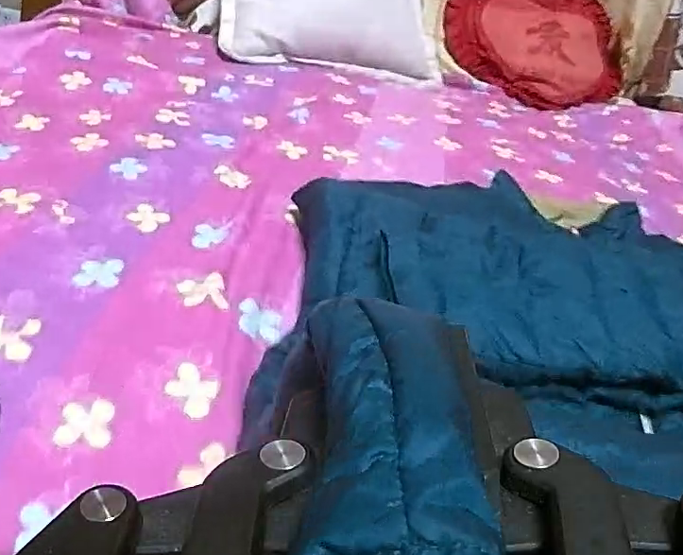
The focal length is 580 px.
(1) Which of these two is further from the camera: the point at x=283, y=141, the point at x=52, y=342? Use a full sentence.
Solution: Of the point at x=283, y=141 and the point at x=52, y=342, the camera is farther from the point at x=283, y=141.
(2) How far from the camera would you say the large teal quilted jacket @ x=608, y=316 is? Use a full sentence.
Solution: In camera coordinates, the large teal quilted jacket @ x=608, y=316 has a depth of 36 centimeters.
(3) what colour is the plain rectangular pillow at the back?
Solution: White
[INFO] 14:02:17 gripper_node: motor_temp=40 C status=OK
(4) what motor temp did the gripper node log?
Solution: 40 C
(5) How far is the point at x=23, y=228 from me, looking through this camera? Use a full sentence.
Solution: The photo places the point at x=23, y=228 at a depth of 43 centimeters.
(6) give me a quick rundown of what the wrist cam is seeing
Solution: A quilted garment is lying on a bed with a flower-patterned cover, and part of it is between the black gripper's fingers. Two cushions sit at the far side of the bed, one plain and rectangular, the other with a frilly edge and a character on it.
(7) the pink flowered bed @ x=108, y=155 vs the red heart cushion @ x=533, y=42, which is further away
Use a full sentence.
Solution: Of the pink flowered bed @ x=108, y=155 and the red heart cushion @ x=533, y=42, the one with the larger depth is the red heart cushion.
